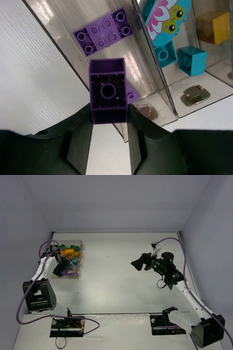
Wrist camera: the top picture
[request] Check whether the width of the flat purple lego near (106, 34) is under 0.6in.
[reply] No
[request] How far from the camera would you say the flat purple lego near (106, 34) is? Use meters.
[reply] The camera is 0.161m from the flat purple lego near (106, 34).
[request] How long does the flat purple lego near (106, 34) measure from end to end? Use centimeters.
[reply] My estimate is 6.2cm.
